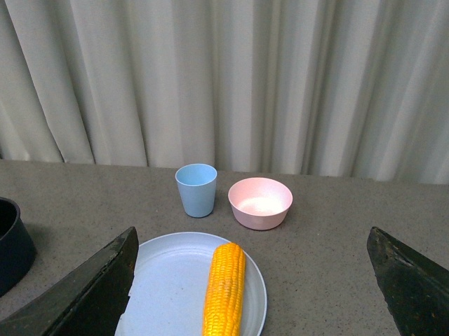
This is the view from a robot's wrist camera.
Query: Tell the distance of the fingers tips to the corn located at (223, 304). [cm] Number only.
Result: 26.3
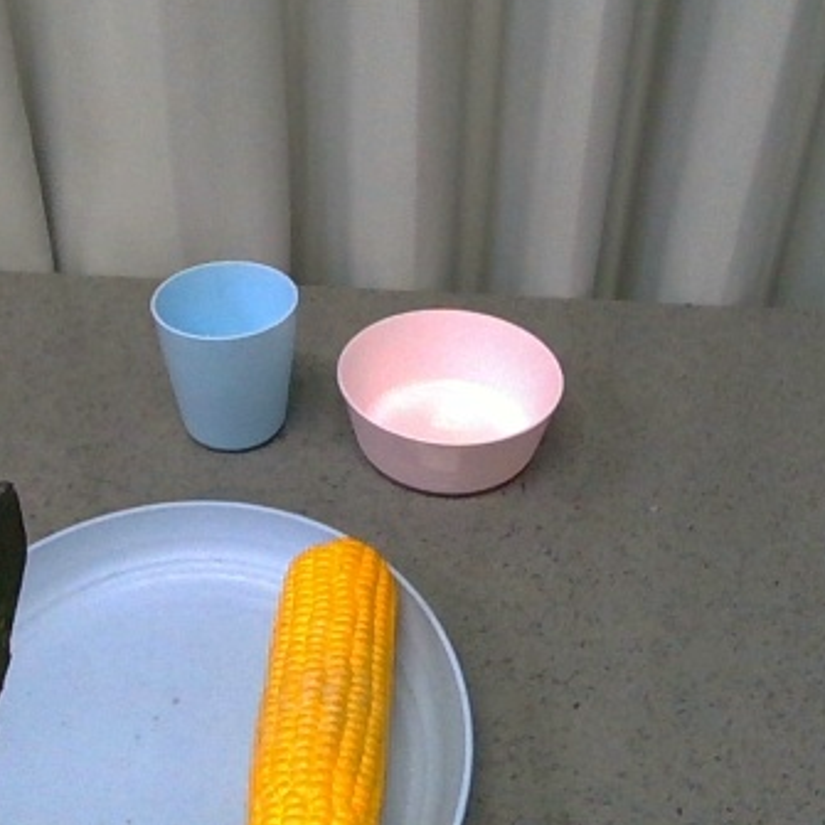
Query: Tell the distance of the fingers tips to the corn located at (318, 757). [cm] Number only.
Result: 26.4
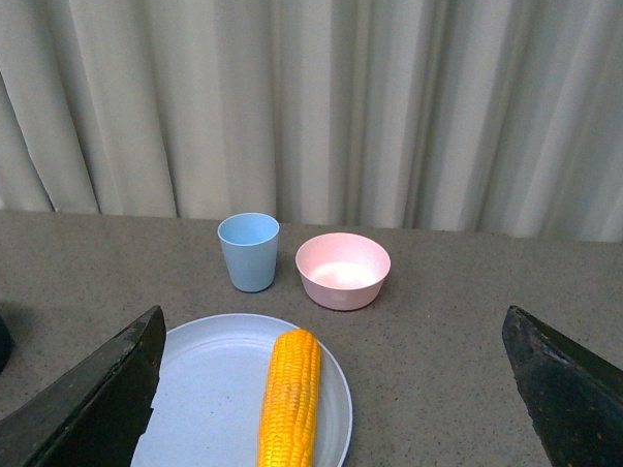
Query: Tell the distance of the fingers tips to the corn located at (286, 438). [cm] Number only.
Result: 25.8
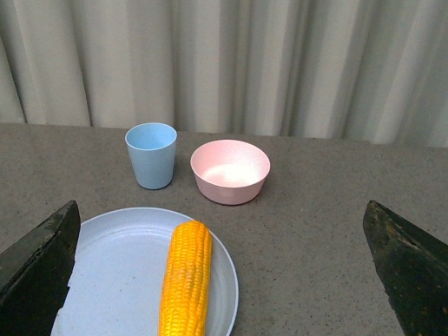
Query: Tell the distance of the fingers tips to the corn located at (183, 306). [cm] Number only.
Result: 26.0
